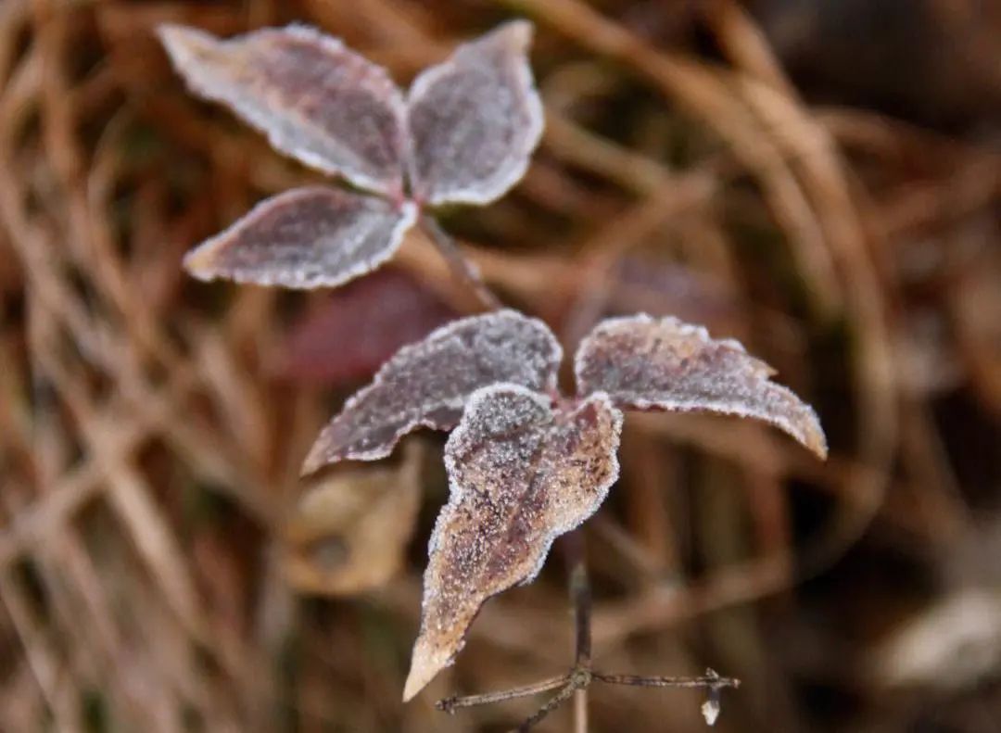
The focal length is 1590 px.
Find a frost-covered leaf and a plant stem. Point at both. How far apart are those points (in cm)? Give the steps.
Frost-covered leaf: pixel (509, 505), depth ≈ 18.7 cm
Plant stem: pixel (500, 695), depth ≈ 19.8 cm
Offset in the image plane ≈ 2.5 cm
Depth offset = 19.8 - 18.7 = 1.1 cm
Distance = √(offset in the image plane² + depth offset²) = √(2.5² + 1.1²) = 2.7 cm
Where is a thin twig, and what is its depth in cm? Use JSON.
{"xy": [668, 682], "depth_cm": 20.0}
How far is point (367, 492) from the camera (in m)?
0.258
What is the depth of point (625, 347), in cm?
20.9
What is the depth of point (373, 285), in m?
0.288
